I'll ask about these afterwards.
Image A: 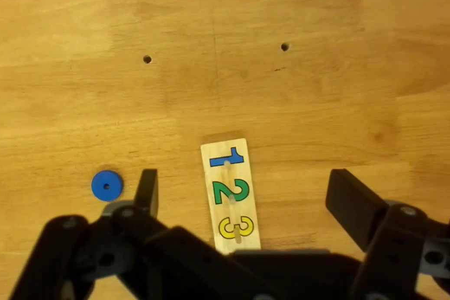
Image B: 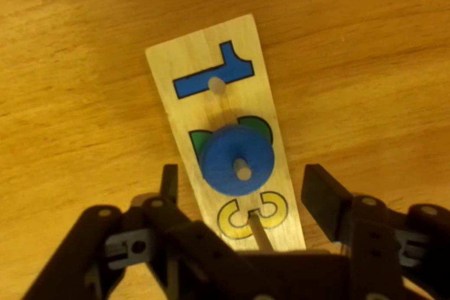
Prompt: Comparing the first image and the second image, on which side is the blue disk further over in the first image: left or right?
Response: left

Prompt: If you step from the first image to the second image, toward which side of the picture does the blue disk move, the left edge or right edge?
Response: right edge

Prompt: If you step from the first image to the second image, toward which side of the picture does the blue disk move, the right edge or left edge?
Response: right edge

